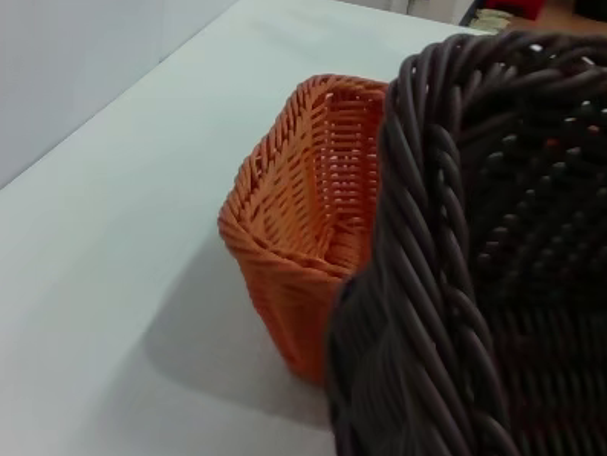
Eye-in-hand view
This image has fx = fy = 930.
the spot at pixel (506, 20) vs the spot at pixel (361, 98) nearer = The spot at pixel (361, 98)
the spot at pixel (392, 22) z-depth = 0.85 meters
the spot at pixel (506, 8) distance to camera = 2.89 meters
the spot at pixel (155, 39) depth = 0.70 meters
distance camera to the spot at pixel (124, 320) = 0.48 meters
